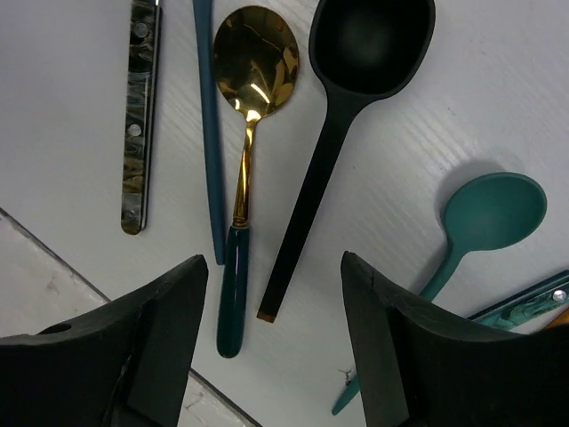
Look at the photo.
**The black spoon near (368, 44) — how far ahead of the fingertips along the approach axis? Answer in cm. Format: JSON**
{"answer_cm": 6.3}

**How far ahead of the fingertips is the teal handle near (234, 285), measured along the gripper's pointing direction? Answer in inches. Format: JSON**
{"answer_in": 0.6}

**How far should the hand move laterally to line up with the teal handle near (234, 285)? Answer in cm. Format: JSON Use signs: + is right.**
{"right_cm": -2.4}

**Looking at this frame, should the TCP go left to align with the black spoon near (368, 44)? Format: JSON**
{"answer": false}

